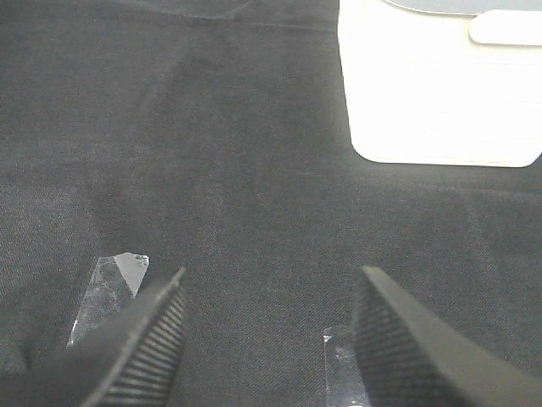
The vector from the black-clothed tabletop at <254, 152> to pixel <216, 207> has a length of 8.9 cm.
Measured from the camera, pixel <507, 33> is 33.8 cm away.
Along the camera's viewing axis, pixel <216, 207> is 43.8 cm out.
